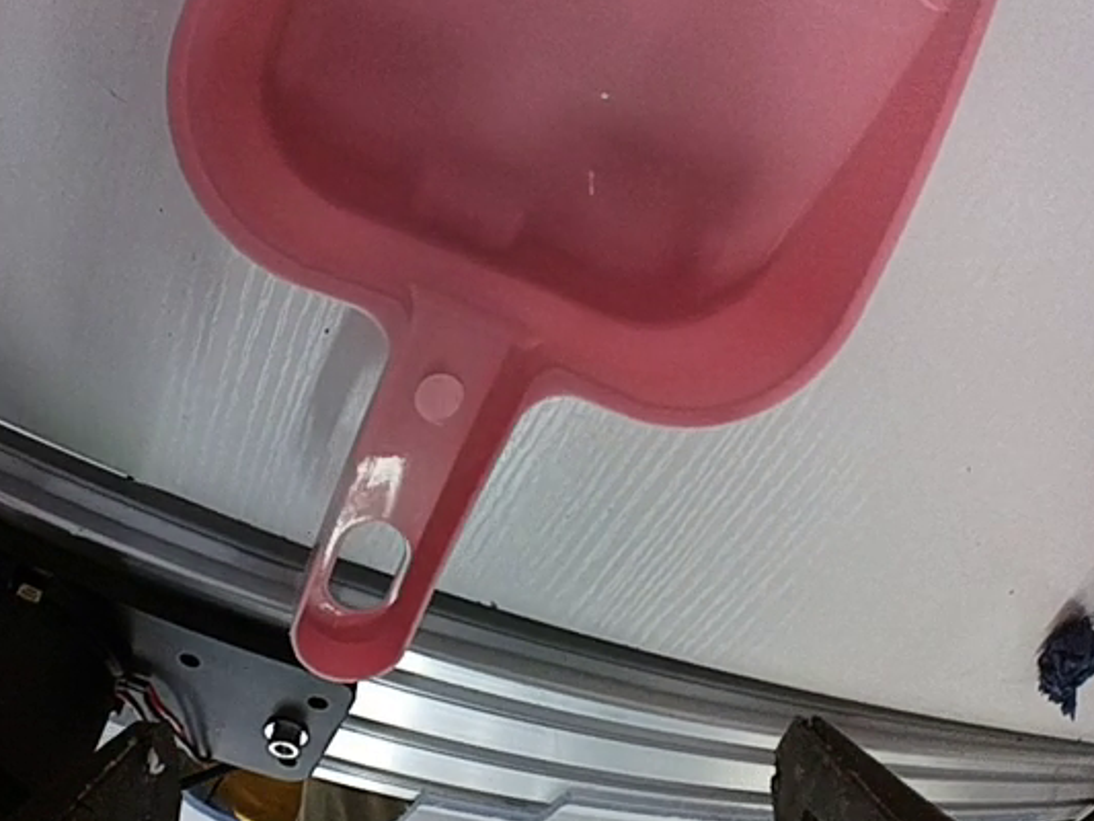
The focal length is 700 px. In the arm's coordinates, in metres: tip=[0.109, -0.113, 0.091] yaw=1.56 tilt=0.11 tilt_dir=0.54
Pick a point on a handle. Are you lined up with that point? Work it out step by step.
Handle: at (448, 399)
Where the gripper would land: (460, 539)
Gap right in the picture ~ -0.002 m
Gap up in the picture ~ 0.028 m
Picture right, in the arm's axes = (cos(yaw), sin(yaw)) = (cos(1.56), sin(1.56)) = (0.011, 1.000)
Picture up, in the arm's axes = (-sin(yaw), cos(yaw)) = (-1.000, 0.011)
Move = gap right * picture right + gap up * picture up = -0.002 * (0.011, 1.000) + 0.028 * (-1.000, 0.011) = (-0.028, -0.002) m
Goal = tip + move = (0.109, -0.113) + (-0.028, -0.002) = (0.081, -0.115) m
Distance to move = sqrt((-0.028)**2 + (-0.002)**2) = 0.028 m
Lined up (within 0.02 m)? 0.028 >= 0.02, so no
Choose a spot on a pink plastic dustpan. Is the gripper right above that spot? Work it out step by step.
Pink plastic dustpan: at (608, 169)
Where the gripper would land: (460, 539)
Gap right in the picture ~ 0.032 m
Gap up in the picture ~ 0.065 m
Picture right, in the arm's axes = (cos(yaw), sin(yaw)) = (cos(1.56), sin(1.56)) = (0.011, 1.000)
Picture up, in the arm's axes = (-sin(yaw), cos(yaw)) = (-1.000, 0.011)
Move = gap right * picture right + gap up * picture up = 0.032 * (0.011, 1.000) + 0.065 * (-1.000, 0.011) = (-0.065, 0.033) m
Goal = tip + move = (0.109, -0.113) + (-0.065, 0.033) = (0.044, -0.080) m
Distance to move = sqrt((-0.065)**2 + 0.033**2) = 0.073 m
Lined up (within 0.02 m)? 0.073 >= 0.02, so no
